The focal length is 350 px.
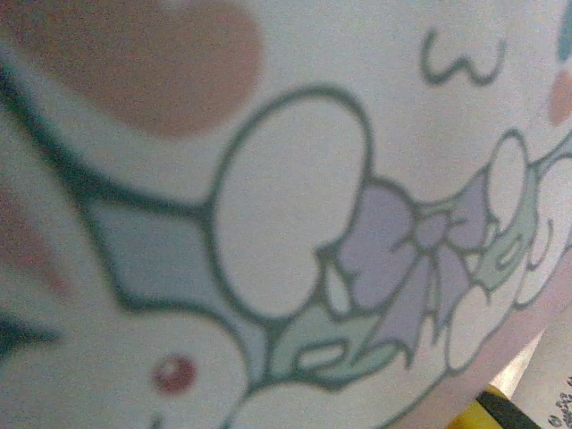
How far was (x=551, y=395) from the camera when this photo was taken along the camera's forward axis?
1.591ft
